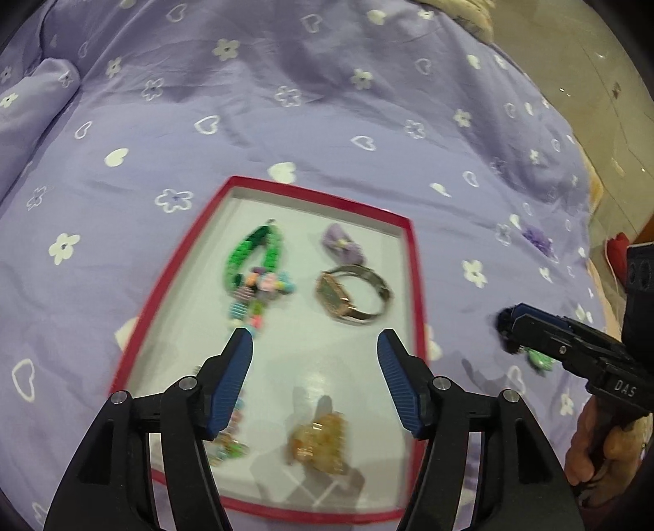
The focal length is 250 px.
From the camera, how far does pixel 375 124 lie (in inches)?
15.70

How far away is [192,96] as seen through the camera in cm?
29.5

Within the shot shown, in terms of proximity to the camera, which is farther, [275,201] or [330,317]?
[275,201]

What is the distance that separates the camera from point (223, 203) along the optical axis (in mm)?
252

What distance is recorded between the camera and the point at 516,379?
8.16 inches

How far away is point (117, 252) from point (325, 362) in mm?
216

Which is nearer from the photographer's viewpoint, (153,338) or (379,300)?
(153,338)

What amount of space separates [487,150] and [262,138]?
1.611ft

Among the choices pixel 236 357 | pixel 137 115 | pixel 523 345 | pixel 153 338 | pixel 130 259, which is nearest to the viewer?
pixel 236 357

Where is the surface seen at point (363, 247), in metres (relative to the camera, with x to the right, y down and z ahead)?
(0.040, -0.020, 0.271)

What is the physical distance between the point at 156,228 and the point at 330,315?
0.188 meters

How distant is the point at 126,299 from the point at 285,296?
0.465 ft

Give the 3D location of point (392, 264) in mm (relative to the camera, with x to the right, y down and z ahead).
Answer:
(70, -2, 266)

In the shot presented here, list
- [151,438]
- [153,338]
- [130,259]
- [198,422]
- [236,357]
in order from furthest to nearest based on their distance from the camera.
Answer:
[130,259] > [153,338] > [151,438] > [236,357] > [198,422]

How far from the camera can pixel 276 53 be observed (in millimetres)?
301

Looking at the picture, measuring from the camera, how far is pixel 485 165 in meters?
0.472

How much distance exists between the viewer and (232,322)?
0.611 feet

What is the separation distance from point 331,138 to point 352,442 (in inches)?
14.90

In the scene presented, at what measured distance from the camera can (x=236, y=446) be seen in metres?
0.128

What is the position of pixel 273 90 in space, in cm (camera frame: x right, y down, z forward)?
(-8.2, -28.5, 33.4)

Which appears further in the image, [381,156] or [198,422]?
[381,156]

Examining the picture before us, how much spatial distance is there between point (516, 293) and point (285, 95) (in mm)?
471

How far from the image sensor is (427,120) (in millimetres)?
427
